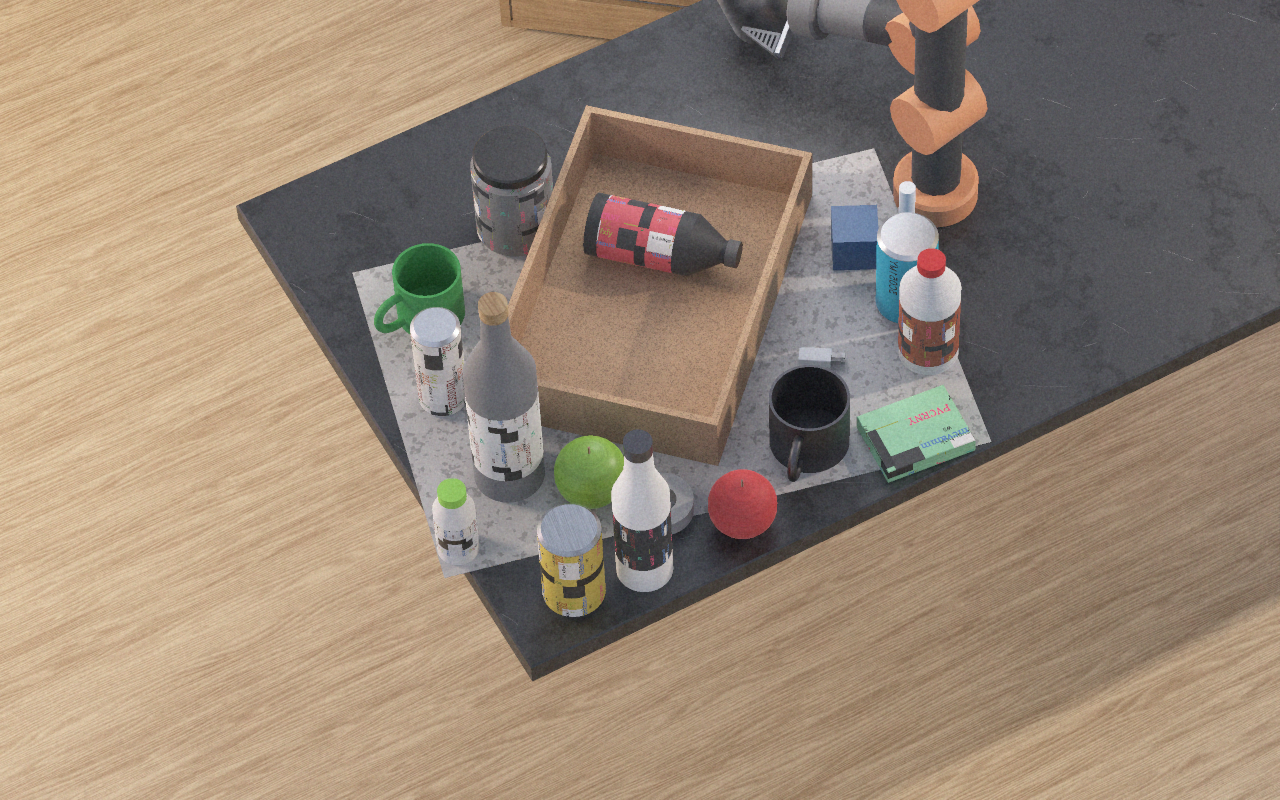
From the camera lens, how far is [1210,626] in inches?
209.07

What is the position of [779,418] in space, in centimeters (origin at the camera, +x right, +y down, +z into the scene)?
(14.7, 1.9, 456.9)

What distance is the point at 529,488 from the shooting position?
15.105ft

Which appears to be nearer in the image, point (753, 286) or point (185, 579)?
point (753, 286)

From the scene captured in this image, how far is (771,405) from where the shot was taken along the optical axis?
4579mm

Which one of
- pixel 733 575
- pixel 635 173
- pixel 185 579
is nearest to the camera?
pixel 733 575

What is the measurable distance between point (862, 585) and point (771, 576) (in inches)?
4.45

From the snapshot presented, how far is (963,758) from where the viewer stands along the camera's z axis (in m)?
5.213

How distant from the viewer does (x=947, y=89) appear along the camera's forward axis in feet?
15.232

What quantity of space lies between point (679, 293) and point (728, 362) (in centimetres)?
10.8

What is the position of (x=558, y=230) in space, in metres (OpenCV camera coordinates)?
(-0.090, -0.187, 4.793)

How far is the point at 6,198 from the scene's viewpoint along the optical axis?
226.76 inches

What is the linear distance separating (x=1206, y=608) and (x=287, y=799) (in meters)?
1.144

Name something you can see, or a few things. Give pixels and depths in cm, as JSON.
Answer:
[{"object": "cube", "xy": [854, 237], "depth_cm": 474.0}]

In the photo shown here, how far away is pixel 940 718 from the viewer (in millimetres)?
5247

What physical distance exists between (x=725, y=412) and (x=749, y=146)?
348 millimetres

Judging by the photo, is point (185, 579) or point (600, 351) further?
point (185, 579)

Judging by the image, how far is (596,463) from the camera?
4.553 metres
